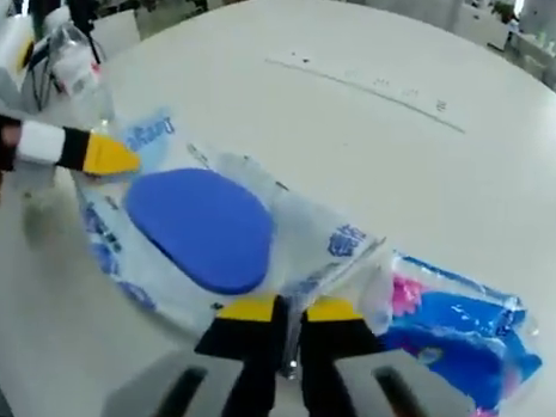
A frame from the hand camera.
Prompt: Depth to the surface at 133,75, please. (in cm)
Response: I'd say 35.0 cm.

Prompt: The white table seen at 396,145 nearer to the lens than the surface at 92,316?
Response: no

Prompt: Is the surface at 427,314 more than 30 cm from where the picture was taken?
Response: no

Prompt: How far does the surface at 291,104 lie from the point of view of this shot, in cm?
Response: It's about 25.5 cm away.

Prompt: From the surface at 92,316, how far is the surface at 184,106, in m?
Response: Roughly 0.243 m in a straight line.

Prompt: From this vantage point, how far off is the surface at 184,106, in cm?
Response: Its depth is about 26.7 cm.

